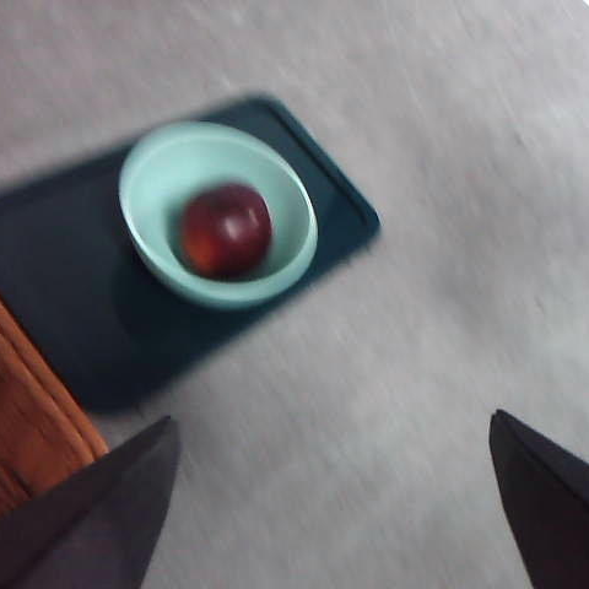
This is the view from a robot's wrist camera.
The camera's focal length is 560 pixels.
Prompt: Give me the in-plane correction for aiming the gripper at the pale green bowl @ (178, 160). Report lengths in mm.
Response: 108 mm to the left, 24 mm up

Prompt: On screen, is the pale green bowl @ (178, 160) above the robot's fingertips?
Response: yes

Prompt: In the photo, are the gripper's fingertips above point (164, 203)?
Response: no

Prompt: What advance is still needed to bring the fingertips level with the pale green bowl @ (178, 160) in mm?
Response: 282 mm

